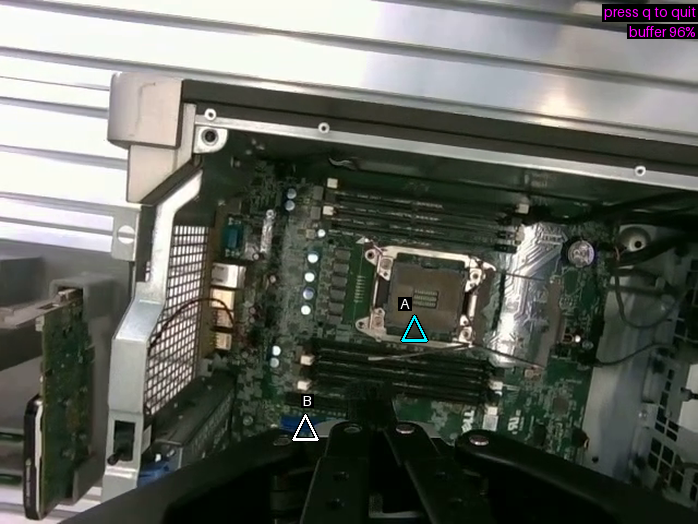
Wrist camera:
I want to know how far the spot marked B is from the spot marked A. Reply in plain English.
It comes to 12.0 cm.
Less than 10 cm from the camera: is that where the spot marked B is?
No
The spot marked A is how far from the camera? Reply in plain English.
Somewhere near 33.9 cm.
